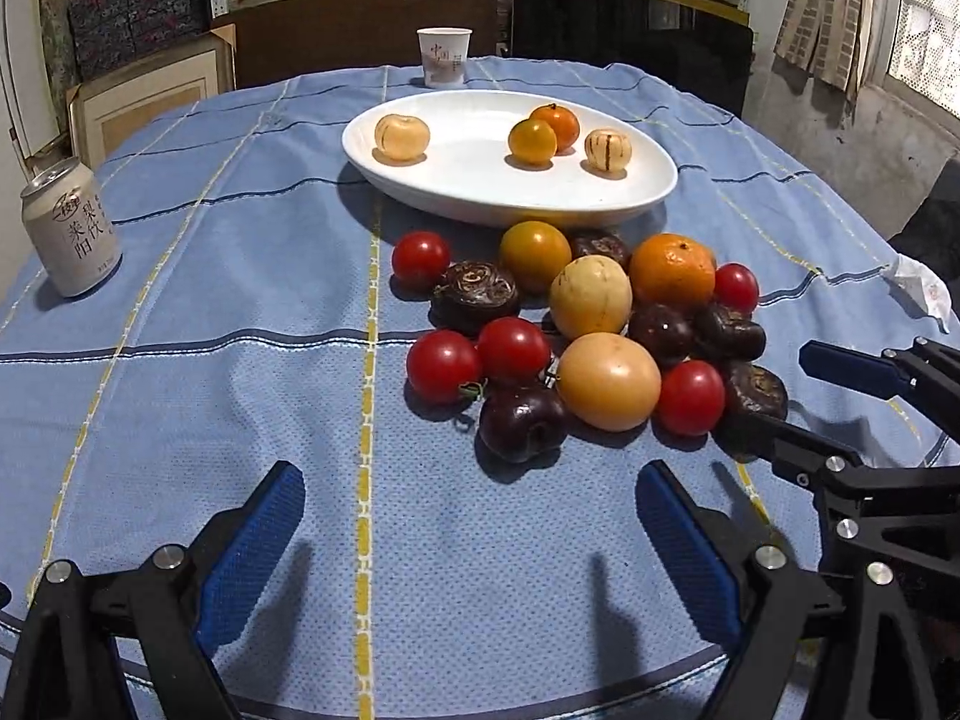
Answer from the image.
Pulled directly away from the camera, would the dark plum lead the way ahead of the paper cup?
no
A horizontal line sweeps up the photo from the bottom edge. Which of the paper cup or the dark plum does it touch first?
the dark plum
